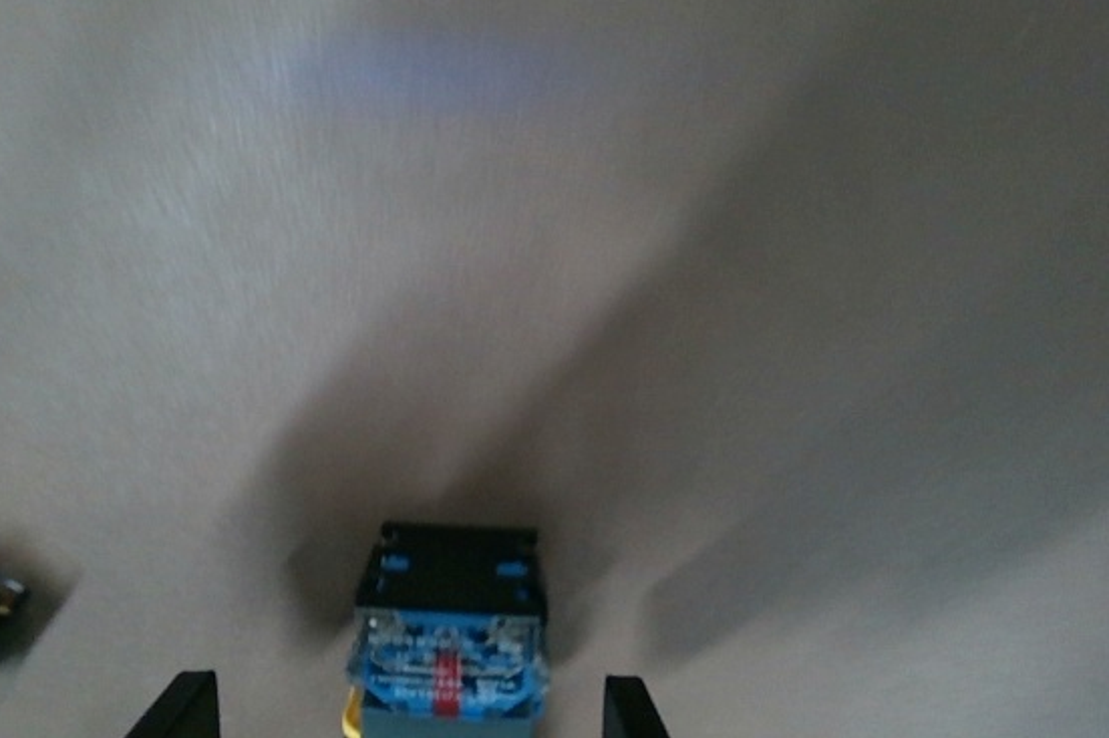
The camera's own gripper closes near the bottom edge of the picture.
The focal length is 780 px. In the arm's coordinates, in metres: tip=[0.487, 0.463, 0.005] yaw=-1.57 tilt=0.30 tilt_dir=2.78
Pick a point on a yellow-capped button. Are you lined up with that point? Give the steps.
Yellow-capped button: pixel (447, 690)
Spot straight below the gripper: (418, 704)
Offset right in the picture: about 0.009 m
Offset up in the picture: about 0.018 m
Picture right, in the arm's axes = (cos(yaw), sin(yaw)) = (cos(-1.57), sin(-1.57)) = (0.001, -1.000)
Picture up, in the arm's axes = (-sin(yaw), cos(yaw)) = (1.000, 0.001)
Move = offset right * picture right + offset up * picture up = 0.009 * (0.001, -1.000) + 0.018 * (1.000, 0.001) = (0.018, -0.009) m
Target = tip + move = (0.487, 0.463) + (0.018, -0.009) = (0.505, 0.454) m
Distance to move = sqrt(0.018^2 + (-0.009)^2) = 0.02012 m
Lined up (within 0.02 m)? 0.02012 >= 0.02, so no
